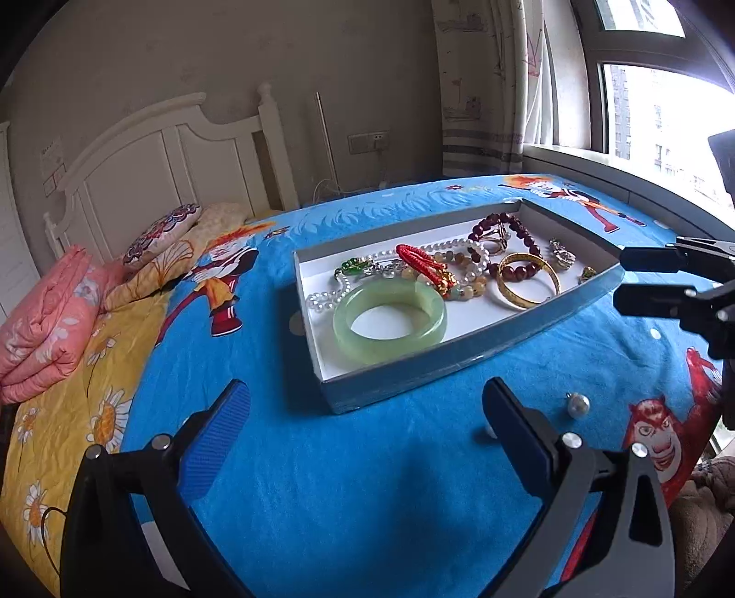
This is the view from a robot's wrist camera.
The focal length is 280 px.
How far off is the spot at x=554, y=149 from whoever took this picture?
[A] 14 inches [B] 57 inches [C] 36 inches [D] 23 inches
D
Tell me if the spot at x=505, y=277 is nearer to the camera than 20 inches.
[A] No [B] Yes
B
What's the depth of the spot at x=242, y=212 in this frame?
[A] 74 inches [B] 41 inches [C] 136 inches [D] 22 inches
B
How long would a straight line from the spot at x=242, y=212 to the spot at x=505, y=277 be?
[A] 81 inches [B] 22 inches [C] 42 inches
C
What's the depth of the spot at x=422, y=307 in this frame?
[A] 8 inches [B] 5 inches
A
Distance between the spot at x=565, y=424 and the spot at x=554, y=149 please
[A] 31 inches [B] 46 inches [C] 21 inches
A
Tell me the distance between the spot at x=280, y=362 and the spot at x=422, y=307.
[A] 9 inches [B] 17 inches [C] 4 inches
C
